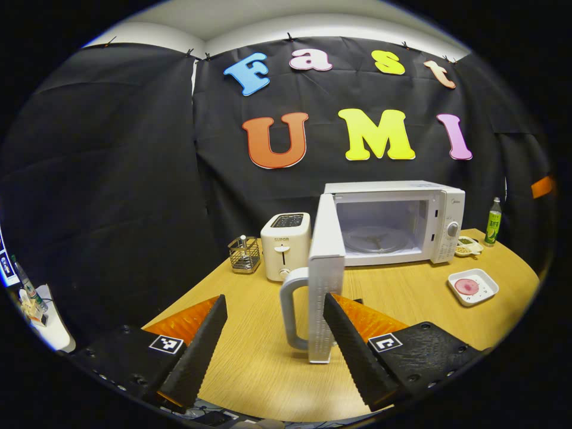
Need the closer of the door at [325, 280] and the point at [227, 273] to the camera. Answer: door at [325, 280]
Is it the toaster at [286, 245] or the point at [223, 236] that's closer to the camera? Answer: toaster at [286, 245]
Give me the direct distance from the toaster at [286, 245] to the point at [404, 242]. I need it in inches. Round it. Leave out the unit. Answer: 14
